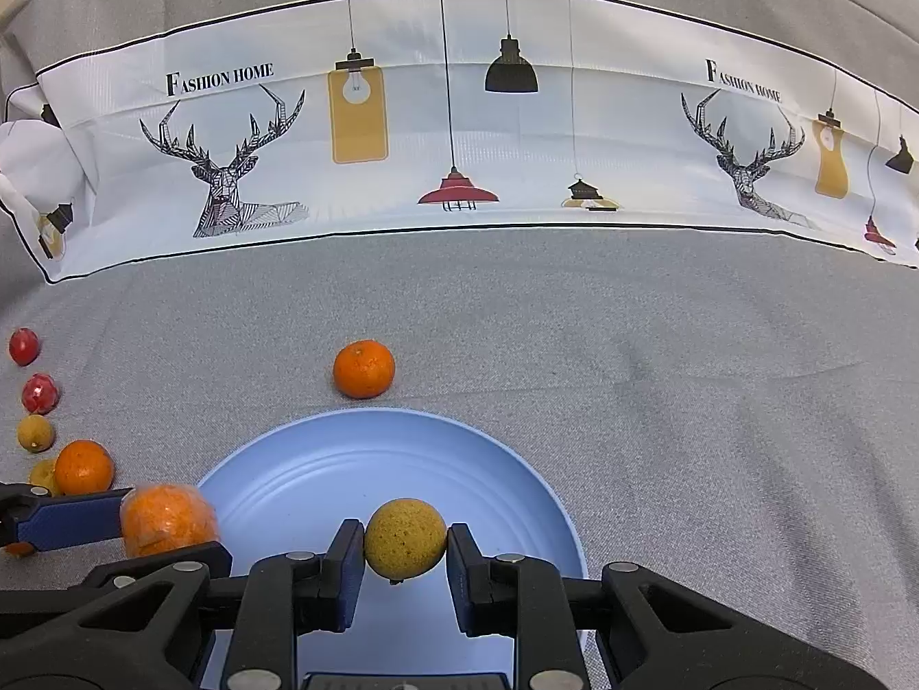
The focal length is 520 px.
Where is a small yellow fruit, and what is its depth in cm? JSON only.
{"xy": [36, 432], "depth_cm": 28.9}
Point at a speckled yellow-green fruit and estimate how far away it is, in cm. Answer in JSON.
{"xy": [405, 534], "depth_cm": 13.4}
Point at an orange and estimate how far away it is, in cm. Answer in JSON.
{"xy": [363, 370], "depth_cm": 30.9}
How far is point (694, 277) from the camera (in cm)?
38.5
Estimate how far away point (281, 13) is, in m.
0.42
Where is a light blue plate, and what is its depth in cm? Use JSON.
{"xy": [283, 493], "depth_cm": 26.6}
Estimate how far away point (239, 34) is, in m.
0.43
